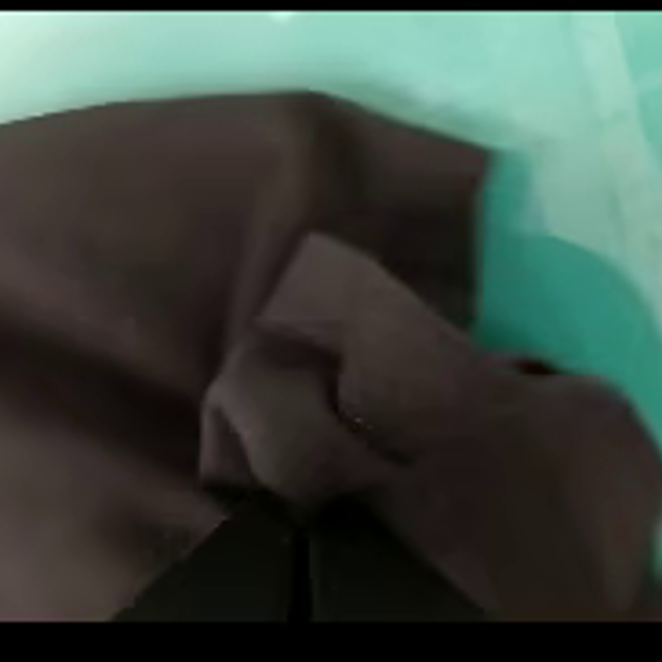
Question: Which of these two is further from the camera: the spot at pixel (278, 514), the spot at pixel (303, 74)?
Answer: the spot at pixel (303, 74)

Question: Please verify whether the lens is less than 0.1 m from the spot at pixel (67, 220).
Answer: nope

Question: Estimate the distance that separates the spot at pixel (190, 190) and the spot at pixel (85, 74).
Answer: 0.062 m

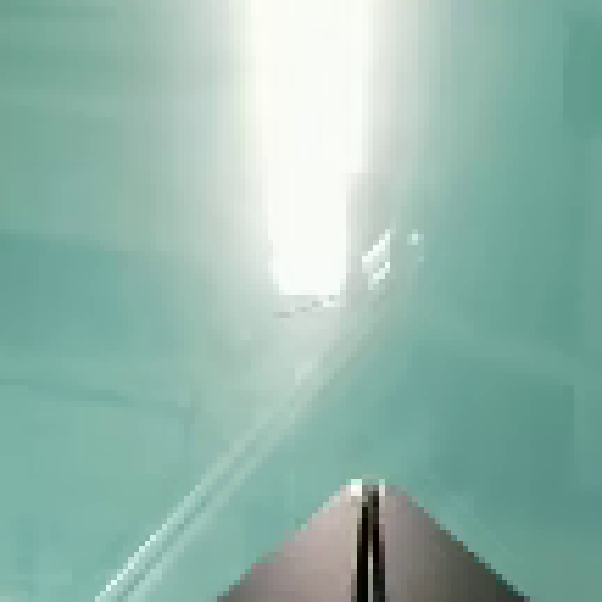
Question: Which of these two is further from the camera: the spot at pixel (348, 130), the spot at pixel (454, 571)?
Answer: the spot at pixel (348, 130)

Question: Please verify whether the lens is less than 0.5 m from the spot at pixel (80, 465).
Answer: yep

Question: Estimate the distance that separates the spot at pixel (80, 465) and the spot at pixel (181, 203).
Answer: 0.080 m

